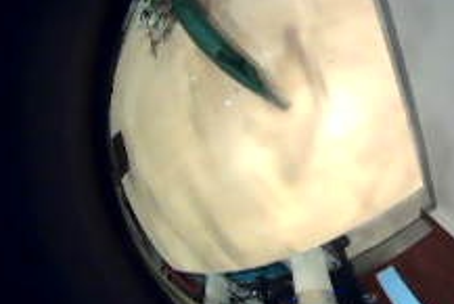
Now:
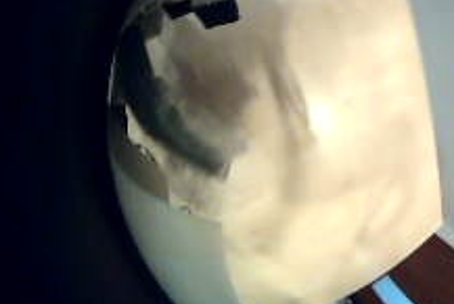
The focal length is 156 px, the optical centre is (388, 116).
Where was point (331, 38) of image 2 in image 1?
[322, 26]
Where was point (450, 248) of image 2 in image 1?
[452, 239]
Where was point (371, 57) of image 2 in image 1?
[345, 36]
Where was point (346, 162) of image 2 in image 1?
[329, 96]
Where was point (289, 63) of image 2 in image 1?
[300, 39]
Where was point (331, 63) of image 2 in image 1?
[322, 39]
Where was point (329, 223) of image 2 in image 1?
[316, 141]
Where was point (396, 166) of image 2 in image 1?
[365, 107]
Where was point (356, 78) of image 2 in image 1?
[336, 47]
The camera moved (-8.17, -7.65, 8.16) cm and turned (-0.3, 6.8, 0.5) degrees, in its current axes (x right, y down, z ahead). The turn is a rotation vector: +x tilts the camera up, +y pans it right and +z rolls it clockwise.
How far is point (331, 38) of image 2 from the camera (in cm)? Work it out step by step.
In image 1: (322, 26)
Lens distortion: too large to triangulate
Estimated depth ≈ 11.6 cm
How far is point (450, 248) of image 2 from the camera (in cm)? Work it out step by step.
In image 1: (452, 239)
Lens distortion: too large to triangulate
Estimated depth ≈ 100.1 cm
